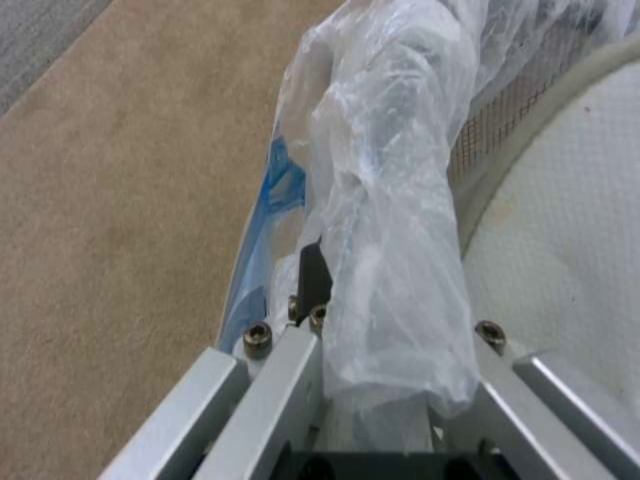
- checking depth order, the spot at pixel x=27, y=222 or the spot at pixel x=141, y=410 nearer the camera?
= spot at pixel x=141, y=410
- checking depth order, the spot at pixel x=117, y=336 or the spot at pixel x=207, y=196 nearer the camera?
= spot at pixel x=117, y=336
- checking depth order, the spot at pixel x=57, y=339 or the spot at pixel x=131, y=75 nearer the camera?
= spot at pixel x=57, y=339
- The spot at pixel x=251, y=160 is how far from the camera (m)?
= 0.568
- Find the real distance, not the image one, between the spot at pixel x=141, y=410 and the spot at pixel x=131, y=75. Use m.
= 0.461
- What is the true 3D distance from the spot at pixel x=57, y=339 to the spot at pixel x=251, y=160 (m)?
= 0.336
